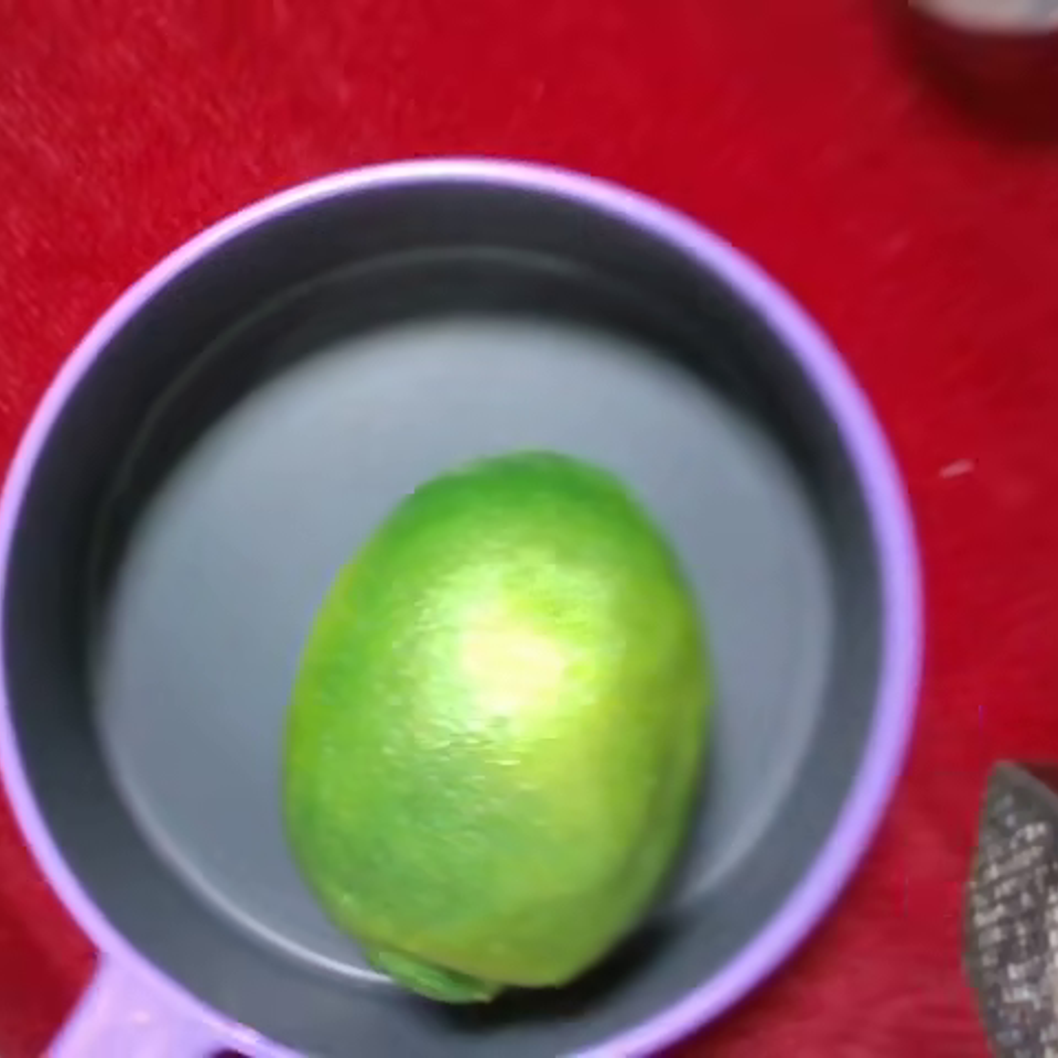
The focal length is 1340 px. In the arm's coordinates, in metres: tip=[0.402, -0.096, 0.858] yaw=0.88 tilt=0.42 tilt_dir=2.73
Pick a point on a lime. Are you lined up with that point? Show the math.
Lime: pixel (492, 715)
Spot straight below the gripper: (478, 752)
Error right in the image: about 0.002 m
Error up in the image: about 0.005 m
Image right, in the arm's axes = (cos(yaw), sin(yaw)) = (cos(0.88), sin(0.88)) = (0.637, 0.771)
Image up, in the arm's axes = (-sin(yaw), cos(yaw)) = (-0.771, 0.637)
Move = error right * image right + error up * image up = 0.002 * (0.637, 0.771) + 0.005 * (-0.771, 0.637) = (-0.003, 0.005) m
New position = tip + move = (0.402, -0.096) + (-0.003, 0.005) = (0.399, -0.091) m
Length of the move = sqrt((-0.003)^2 + 0.005^2) = 0.006 m
Lined up (within 0.02 m)? 0.006 < 0.02, so yes
